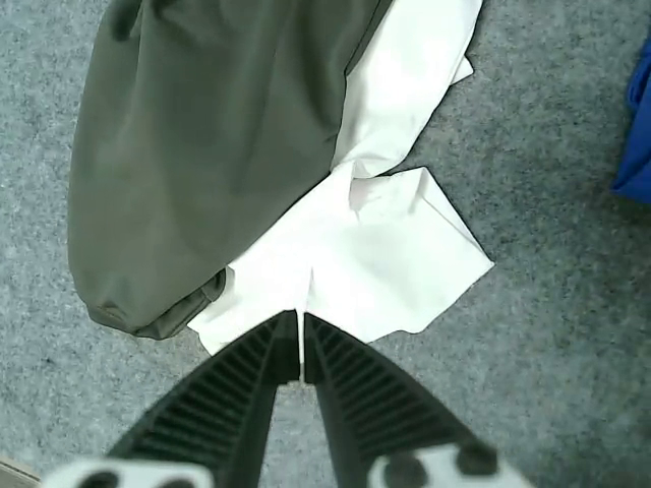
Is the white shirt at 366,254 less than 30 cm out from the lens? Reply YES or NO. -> YES
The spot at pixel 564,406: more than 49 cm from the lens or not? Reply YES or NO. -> NO
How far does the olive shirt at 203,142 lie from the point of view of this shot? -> Maybe 23.8 cm.
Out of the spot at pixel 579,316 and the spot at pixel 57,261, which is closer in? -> It's the spot at pixel 579,316.
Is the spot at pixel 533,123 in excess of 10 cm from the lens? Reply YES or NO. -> YES
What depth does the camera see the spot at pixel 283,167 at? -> Around 24.0 cm.
